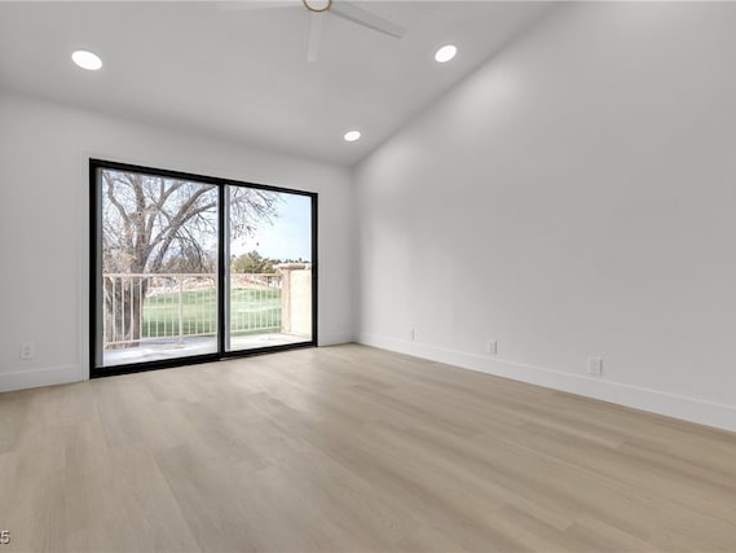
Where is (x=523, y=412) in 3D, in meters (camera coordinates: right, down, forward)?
(1.02, 0.90, 2.56)

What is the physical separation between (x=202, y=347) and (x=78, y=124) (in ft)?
8.41

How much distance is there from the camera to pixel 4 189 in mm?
2803

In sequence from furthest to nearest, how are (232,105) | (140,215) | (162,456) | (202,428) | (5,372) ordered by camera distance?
1. (140,215)
2. (232,105)
3. (5,372)
4. (202,428)
5. (162,456)

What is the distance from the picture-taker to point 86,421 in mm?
2263

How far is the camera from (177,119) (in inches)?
138

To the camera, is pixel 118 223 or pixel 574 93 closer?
pixel 574 93

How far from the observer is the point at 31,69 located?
8.79ft

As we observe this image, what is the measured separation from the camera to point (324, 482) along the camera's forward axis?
64.6 inches

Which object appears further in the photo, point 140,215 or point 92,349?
point 140,215

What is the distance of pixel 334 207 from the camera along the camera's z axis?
4914mm

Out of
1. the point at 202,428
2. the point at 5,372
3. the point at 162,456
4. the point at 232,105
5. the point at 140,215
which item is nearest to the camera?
the point at 162,456

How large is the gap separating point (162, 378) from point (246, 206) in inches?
86.1

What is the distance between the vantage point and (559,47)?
10.2 feet

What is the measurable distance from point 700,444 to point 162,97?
4.45 meters

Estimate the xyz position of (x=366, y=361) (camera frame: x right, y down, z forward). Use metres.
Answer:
(-0.02, 0.89, 3.96)

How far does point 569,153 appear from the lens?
302cm

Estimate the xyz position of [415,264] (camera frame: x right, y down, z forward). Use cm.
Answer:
(52, -13, 423)

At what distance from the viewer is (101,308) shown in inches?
128

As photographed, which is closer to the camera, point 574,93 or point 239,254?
point 574,93

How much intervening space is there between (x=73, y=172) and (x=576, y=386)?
14.5 ft

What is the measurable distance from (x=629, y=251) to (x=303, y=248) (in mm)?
3415

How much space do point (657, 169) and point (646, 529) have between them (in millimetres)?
2205
